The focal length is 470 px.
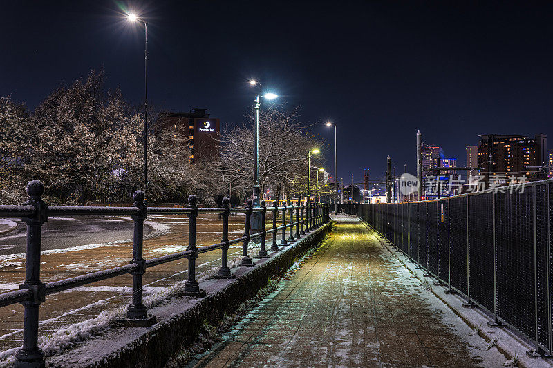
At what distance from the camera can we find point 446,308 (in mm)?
7598

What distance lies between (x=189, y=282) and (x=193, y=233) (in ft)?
2.15

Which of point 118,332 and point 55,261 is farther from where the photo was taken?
point 55,261

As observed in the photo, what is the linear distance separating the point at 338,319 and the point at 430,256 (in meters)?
5.02

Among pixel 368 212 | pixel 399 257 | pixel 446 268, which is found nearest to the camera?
pixel 446 268

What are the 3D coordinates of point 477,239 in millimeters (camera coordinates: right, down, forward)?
(2987, 820, 6918)

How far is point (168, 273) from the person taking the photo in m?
10.3

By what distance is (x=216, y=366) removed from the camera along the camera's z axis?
471 centimetres

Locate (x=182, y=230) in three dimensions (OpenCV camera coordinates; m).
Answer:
(-5.38, 2.70, 26.78)

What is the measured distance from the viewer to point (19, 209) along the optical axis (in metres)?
2.71

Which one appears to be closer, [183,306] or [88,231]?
[183,306]

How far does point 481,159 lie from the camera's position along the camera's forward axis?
7556 centimetres

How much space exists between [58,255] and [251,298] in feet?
27.5

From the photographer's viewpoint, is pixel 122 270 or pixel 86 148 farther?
pixel 86 148

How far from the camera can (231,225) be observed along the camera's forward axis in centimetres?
3356

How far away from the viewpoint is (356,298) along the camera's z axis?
8.30 meters

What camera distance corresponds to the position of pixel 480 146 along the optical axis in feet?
259

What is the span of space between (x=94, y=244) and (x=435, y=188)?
49.5 metres

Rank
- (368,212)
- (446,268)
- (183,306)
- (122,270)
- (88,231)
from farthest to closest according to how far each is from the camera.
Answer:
1. (368,212)
2. (88,231)
3. (446,268)
4. (183,306)
5. (122,270)

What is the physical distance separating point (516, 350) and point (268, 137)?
97.7 ft

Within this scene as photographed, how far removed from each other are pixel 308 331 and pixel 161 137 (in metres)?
40.8

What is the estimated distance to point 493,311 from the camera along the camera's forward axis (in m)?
6.20

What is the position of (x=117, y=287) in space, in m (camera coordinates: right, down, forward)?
(-2.86, 1.87, 8.40)
